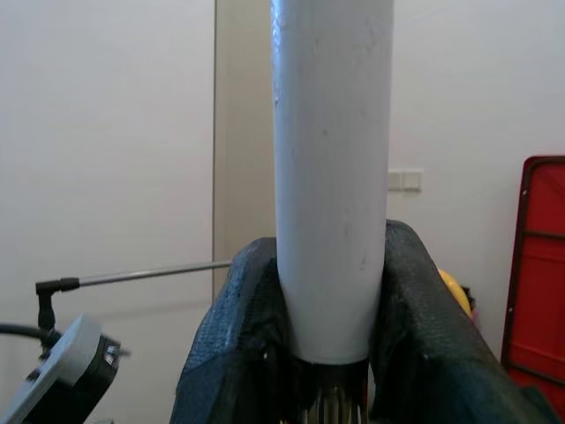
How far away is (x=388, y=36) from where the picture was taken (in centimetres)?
6.3

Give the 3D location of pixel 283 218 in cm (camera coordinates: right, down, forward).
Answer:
(0.0, 0.3, 6.9)

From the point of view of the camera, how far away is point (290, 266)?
6.9cm

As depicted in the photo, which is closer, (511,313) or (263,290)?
(263,290)

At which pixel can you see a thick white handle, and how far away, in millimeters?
[331,177], 62 millimeters

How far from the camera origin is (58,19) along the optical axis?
32.37 inches

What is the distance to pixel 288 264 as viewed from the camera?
2.72 inches

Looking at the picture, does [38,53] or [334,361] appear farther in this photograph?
[38,53]

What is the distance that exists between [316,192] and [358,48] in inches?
0.99

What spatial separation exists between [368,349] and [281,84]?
5.4 centimetres

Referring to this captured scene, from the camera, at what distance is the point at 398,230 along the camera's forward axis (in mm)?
77

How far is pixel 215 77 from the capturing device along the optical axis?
3.522 ft

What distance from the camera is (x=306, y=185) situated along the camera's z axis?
6.4 centimetres

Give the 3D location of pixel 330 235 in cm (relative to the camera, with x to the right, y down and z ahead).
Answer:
(0.9, 0.6, 6.5)

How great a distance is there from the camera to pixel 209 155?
105.9 centimetres

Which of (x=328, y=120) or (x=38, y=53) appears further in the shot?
(x=38, y=53)

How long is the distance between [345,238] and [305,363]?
2.7 cm
